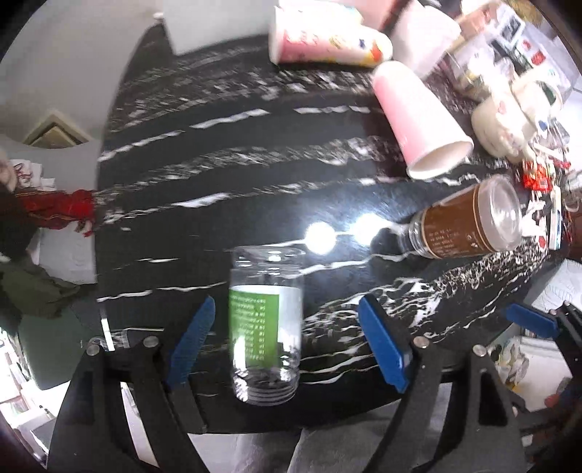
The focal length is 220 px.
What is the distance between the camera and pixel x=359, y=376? 199 mm
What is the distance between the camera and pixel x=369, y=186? 229 mm
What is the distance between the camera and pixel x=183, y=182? 221 mm
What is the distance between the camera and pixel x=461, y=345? 206 mm
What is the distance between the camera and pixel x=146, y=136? 228 mm
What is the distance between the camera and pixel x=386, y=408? 192 mm
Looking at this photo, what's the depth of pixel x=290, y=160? 230 mm
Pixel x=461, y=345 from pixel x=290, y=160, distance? 329 mm
